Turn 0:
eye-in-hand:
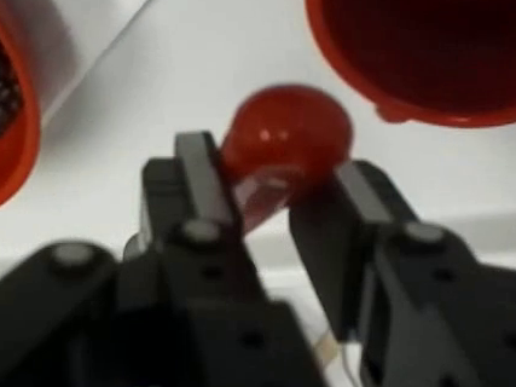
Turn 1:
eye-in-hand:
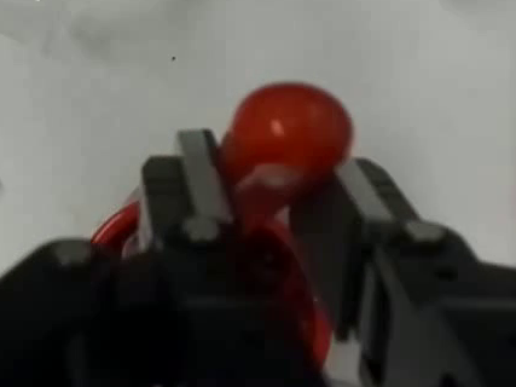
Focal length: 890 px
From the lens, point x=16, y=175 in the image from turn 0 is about 0.390m away.
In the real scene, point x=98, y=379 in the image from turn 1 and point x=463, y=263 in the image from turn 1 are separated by 0.053m, point to point.
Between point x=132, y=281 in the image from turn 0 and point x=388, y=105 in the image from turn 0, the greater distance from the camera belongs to point x=388, y=105 in the image from turn 0.
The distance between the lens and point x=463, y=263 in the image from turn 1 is 0.133m.
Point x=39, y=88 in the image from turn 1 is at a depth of 0.379m.
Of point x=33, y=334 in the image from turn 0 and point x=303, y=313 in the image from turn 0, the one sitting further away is point x=303, y=313 in the image from turn 0.
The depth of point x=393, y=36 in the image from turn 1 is 0.378m.
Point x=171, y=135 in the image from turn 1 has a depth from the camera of 0.386m.
